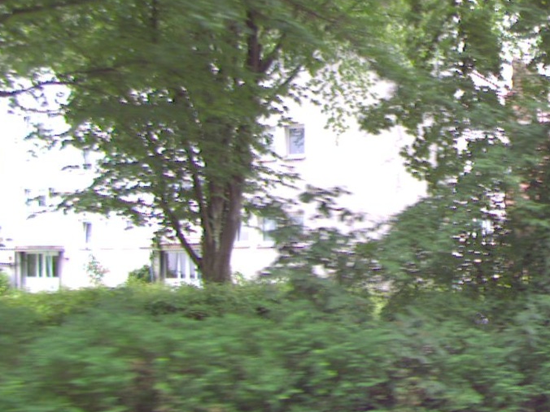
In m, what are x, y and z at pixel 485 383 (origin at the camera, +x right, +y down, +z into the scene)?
(1.68, 1.37, 6.20)

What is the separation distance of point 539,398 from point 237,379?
2691 mm

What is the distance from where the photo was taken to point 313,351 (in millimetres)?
5582

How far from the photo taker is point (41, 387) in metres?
5.35

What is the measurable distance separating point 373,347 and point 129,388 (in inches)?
70.7

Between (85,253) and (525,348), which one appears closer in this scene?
(525,348)

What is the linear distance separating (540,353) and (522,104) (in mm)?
2660

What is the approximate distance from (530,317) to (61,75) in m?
4.57

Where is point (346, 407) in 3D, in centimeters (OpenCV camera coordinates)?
(52, 143, 585)

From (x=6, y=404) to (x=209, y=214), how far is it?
1285cm

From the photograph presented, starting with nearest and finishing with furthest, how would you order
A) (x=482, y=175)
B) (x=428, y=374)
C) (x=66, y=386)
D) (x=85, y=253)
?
(x=66, y=386), (x=428, y=374), (x=482, y=175), (x=85, y=253)

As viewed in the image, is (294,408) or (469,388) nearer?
(294,408)

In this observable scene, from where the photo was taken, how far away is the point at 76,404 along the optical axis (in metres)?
5.56

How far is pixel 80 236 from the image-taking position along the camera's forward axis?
32633 millimetres

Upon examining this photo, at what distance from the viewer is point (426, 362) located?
6025 mm

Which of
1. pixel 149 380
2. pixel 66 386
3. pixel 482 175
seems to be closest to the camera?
pixel 66 386

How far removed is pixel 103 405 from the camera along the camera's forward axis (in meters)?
5.22

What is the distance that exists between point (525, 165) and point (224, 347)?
3.37 meters

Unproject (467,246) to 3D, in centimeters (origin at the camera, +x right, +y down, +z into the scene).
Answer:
(186, 37, 762)

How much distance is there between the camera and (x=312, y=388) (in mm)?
5803

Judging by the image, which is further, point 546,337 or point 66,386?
point 546,337

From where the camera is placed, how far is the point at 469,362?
6232 millimetres

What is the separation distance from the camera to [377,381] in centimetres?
586
